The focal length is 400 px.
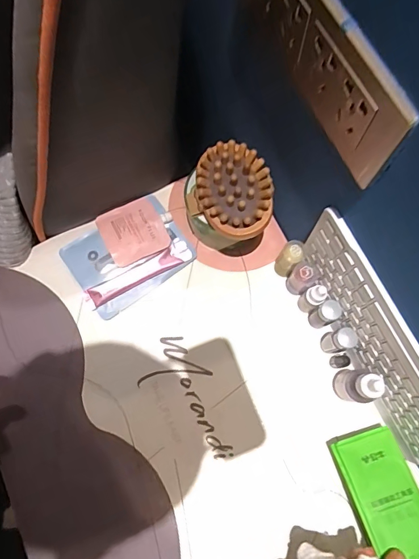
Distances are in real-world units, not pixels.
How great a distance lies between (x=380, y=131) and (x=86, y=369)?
18.64 inches

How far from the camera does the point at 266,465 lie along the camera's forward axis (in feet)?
1.395

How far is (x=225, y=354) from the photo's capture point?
1.498 feet

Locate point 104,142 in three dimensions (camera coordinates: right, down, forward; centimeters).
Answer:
(-11.2, -14.5, 42.3)

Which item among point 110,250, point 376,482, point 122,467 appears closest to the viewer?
point 376,482

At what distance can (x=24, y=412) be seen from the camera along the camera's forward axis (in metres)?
0.447

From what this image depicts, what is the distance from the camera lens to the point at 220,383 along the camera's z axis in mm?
450

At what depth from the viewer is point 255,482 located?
1.385 feet

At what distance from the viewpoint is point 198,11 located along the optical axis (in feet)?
1.170

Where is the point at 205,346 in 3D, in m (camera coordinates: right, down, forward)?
(-0.004, 0.078, 0.461)

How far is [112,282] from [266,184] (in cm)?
21.1

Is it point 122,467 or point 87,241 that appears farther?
point 87,241

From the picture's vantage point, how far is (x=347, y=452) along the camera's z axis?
0.398 metres

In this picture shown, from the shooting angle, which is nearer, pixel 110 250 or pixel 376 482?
pixel 376 482

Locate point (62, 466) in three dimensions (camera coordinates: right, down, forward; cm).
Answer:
(-15.9, 20.2, 43.2)

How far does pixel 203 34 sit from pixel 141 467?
44.8cm

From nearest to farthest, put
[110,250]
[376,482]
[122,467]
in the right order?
[376,482] → [122,467] → [110,250]

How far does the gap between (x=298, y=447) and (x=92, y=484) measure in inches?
8.85

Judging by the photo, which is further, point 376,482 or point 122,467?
point 122,467

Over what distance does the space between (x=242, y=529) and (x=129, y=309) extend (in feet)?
0.869

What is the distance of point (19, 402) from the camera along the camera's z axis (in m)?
0.451

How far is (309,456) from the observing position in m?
0.433
